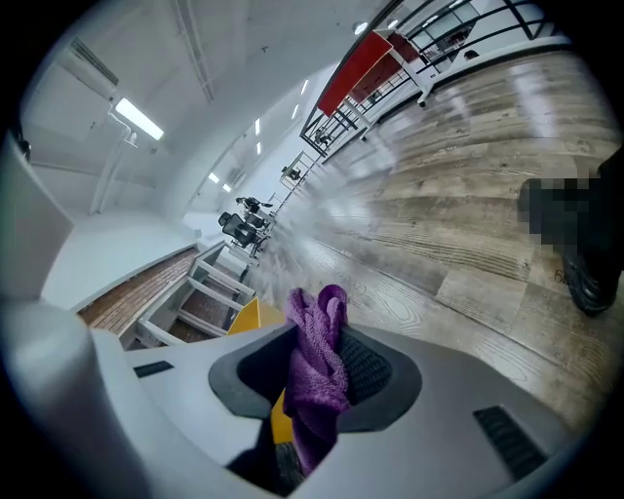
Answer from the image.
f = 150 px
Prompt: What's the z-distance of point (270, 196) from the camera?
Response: 470.4cm

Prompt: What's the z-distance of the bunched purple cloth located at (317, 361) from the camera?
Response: 8.2cm

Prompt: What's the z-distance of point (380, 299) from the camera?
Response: 37.3cm

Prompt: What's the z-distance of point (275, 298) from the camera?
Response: 97.5cm

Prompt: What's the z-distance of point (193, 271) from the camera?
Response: 124.7cm

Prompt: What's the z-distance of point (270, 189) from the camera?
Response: 465.2cm

